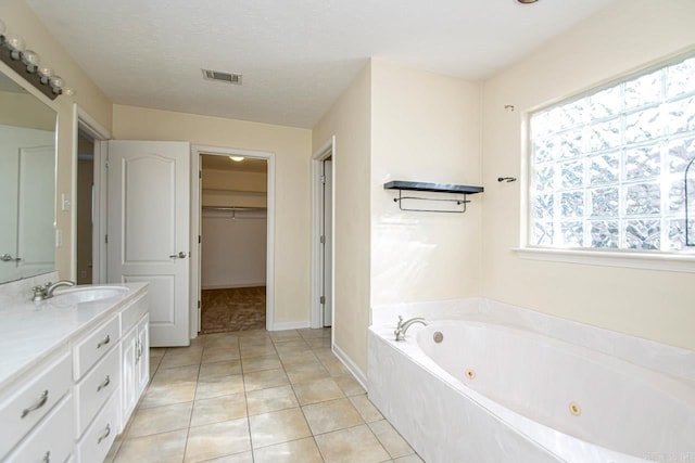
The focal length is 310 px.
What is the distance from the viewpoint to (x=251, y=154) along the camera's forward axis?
11.5ft

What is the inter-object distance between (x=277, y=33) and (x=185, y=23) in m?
0.54

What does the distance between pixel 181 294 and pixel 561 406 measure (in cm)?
314

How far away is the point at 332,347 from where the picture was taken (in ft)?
9.64

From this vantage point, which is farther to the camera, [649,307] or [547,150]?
[547,150]

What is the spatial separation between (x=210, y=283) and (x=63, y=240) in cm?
417

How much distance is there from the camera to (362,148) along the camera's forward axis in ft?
7.69

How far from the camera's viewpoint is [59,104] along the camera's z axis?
2.03 meters

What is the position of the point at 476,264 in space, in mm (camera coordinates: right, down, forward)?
(1068, 270, 2557)

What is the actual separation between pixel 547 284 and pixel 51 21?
3469mm

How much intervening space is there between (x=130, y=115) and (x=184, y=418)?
113 inches

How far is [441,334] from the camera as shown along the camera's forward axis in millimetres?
2139

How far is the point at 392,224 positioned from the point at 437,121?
2.91 feet

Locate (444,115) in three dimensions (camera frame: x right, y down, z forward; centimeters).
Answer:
(76, -91, 241)

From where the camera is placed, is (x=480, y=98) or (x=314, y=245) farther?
(x=314, y=245)

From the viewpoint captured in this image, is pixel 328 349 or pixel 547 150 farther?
pixel 328 349

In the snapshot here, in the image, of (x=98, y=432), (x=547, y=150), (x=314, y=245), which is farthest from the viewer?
(x=314, y=245)

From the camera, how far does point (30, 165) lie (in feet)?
5.66

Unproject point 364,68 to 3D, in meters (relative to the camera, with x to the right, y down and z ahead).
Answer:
(0.13, -1.23, 2.33)

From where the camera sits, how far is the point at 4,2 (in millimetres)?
1547

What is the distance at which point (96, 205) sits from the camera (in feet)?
9.45

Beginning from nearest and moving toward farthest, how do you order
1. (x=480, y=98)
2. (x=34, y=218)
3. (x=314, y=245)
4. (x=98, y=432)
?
(x=98, y=432) < (x=34, y=218) < (x=480, y=98) < (x=314, y=245)

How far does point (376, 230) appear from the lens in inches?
87.3
